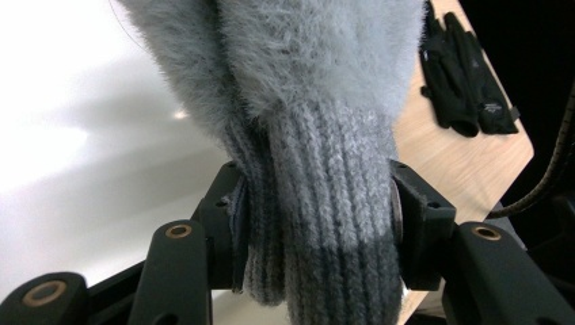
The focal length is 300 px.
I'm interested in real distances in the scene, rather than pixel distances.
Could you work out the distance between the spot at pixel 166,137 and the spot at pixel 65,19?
9.4 centimetres
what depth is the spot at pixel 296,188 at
7.4 centimetres
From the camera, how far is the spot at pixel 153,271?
5.5 centimetres
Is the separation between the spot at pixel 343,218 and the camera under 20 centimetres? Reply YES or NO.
YES
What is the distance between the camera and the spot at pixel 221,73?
8.1 centimetres
